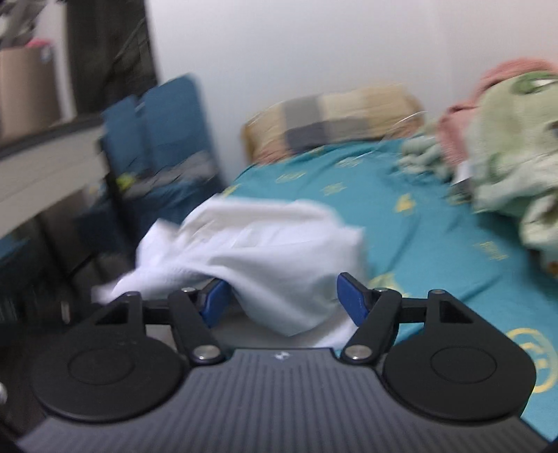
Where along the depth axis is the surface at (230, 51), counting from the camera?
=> 952mm.
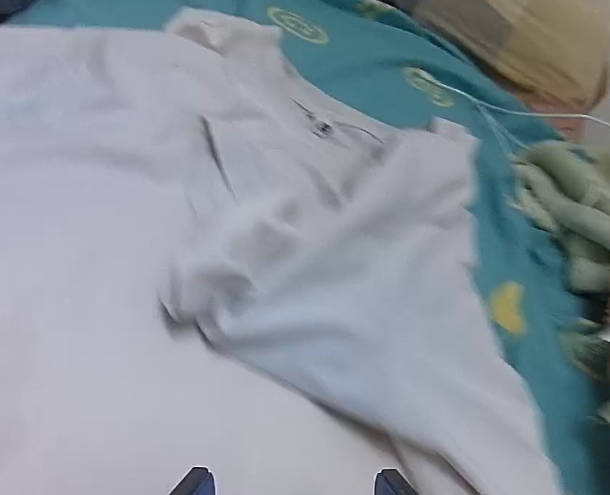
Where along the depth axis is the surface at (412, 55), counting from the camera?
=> 691mm.
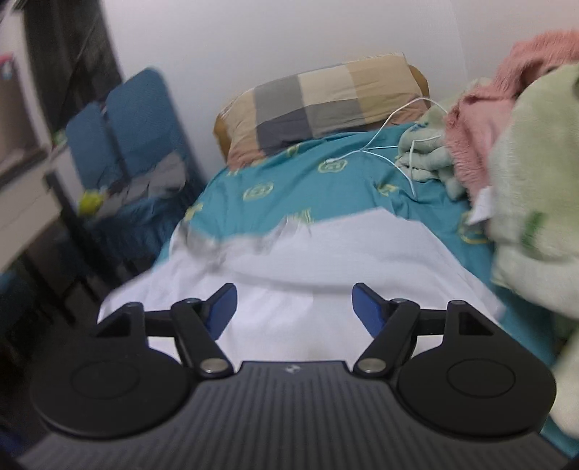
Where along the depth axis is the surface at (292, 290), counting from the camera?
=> 309mm.
